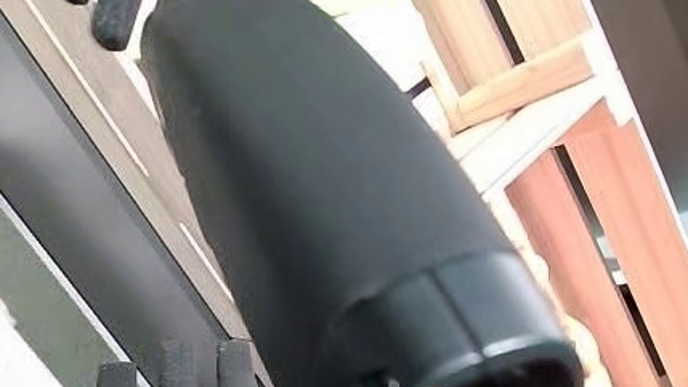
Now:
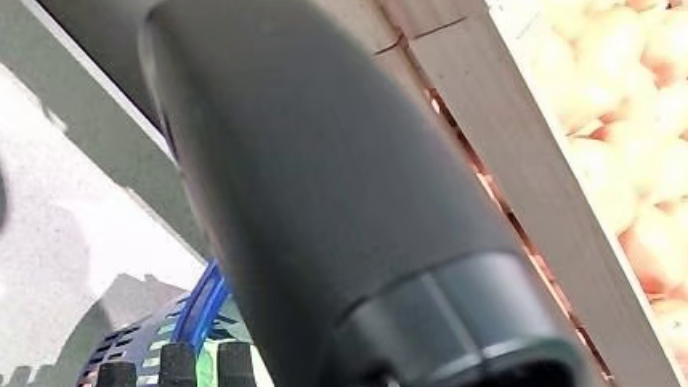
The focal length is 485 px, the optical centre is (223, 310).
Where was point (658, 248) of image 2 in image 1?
out of view
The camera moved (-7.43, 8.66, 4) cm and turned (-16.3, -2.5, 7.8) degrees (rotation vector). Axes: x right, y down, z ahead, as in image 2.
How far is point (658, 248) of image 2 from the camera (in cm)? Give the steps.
Match in image 1: out of view, so can't triangulate
Depth ≈ 38.4 cm
